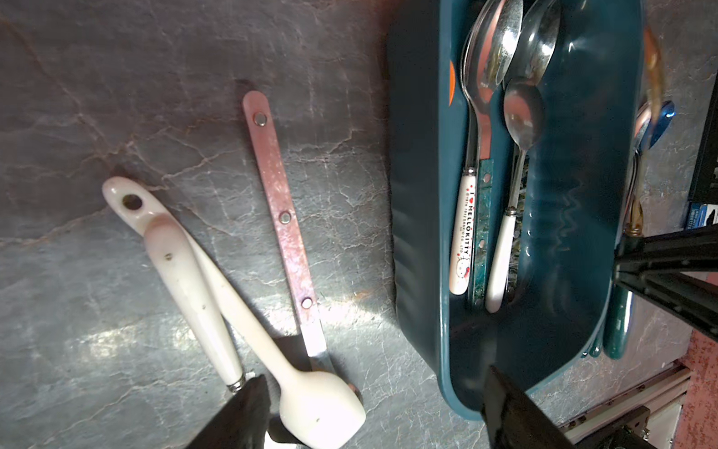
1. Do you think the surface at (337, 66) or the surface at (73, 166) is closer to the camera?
The surface at (73, 166)
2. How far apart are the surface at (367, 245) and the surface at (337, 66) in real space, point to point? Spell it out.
Ninety-nine millimetres
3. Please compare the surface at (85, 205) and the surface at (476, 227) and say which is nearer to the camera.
The surface at (85, 205)
